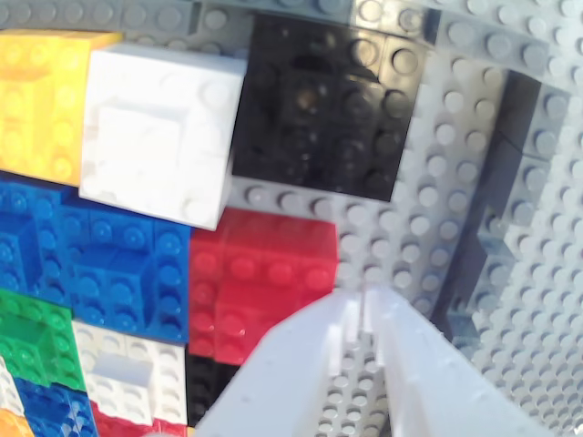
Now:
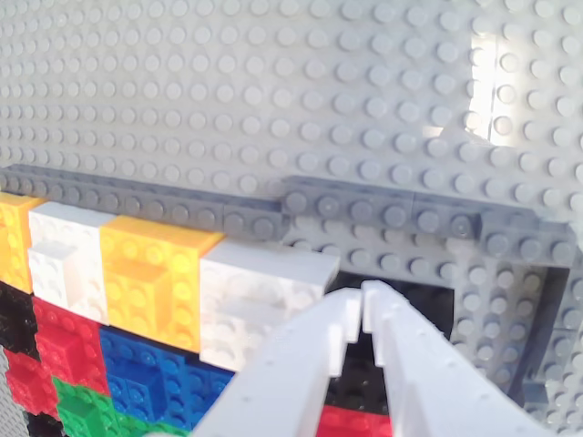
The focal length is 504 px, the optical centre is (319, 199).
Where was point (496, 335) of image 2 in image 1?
[441, 172]
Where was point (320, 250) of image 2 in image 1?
[232, 54]
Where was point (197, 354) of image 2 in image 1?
[76, 188]
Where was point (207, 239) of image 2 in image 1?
[102, 36]
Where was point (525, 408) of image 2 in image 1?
[488, 262]
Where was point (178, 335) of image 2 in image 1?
[57, 162]
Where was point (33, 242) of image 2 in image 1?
out of view
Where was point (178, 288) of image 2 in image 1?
[61, 92]
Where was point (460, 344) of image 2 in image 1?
[397, 180]
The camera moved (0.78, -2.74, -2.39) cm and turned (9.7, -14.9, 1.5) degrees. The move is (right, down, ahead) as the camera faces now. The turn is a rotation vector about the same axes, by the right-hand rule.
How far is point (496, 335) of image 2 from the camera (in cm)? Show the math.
Same point in image 1: (441, 172)
Lens distortion: too large to triangulate
Depth by eye ≈ 12.9 cm
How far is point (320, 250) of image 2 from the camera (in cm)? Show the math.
Same point in image 1: (232, 54)
Lens distortion: too large to triangulate
Depth by eye ≈ 13.5 cm
